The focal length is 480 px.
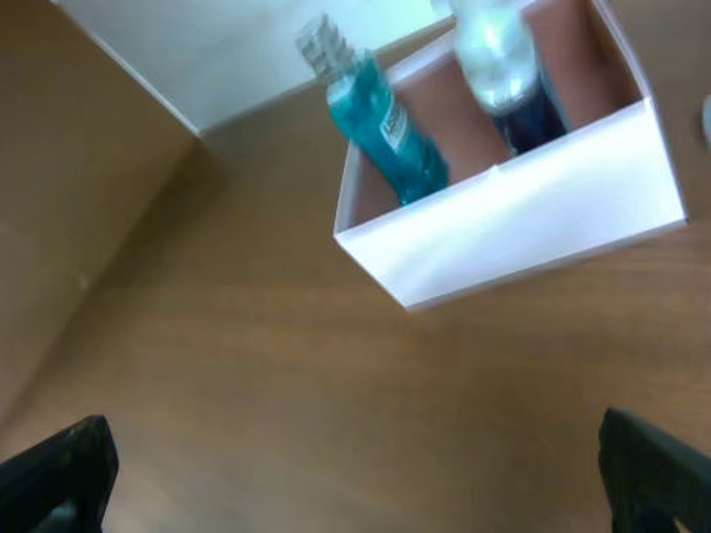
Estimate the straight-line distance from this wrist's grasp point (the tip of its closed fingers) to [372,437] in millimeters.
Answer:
246

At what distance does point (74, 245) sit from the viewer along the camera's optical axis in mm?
914

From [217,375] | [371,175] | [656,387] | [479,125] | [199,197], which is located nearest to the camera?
[656,387]

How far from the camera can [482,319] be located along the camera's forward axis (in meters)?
0.33

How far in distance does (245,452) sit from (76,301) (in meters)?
0.68

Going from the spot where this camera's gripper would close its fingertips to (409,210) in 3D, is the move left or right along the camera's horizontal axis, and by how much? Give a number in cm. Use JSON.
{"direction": "right", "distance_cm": 3.5}

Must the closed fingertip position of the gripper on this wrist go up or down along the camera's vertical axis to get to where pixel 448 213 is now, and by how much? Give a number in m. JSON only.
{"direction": "up", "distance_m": 0.066}

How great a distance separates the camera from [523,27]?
0.951 ft

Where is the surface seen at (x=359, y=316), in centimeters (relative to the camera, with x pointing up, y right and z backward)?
(-4.2, 0.3, -40.5)

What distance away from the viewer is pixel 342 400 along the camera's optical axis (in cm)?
36.2

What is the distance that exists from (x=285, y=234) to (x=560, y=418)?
0.38m

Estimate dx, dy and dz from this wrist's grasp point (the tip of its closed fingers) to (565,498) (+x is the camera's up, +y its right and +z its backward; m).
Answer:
(-0.079, 0.105, -0.141)

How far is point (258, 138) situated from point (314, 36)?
520mm

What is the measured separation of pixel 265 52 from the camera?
0.83 metres

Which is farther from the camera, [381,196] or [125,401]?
[125,401]

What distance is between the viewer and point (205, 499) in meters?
0.39

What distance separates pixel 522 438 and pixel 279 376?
0.732 ft

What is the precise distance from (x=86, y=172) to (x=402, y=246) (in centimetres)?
85.8

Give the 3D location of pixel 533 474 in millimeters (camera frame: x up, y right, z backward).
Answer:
(-108, 93, -251)

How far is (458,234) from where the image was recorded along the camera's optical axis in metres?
0.30

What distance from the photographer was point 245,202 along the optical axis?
0.70m

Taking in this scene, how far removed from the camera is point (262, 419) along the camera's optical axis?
0.40 meters

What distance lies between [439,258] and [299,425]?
0.558 ft

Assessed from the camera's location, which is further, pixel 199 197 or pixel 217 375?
pixel 199 197

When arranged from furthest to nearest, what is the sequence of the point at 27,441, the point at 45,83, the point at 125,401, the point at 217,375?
the point at 45,83 → the point at 27,441 → the point at 125,401 → the point at 217,375

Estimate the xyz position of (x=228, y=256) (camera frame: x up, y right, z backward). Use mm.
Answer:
(13, -166, -626)

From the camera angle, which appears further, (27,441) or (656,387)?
(27,441)
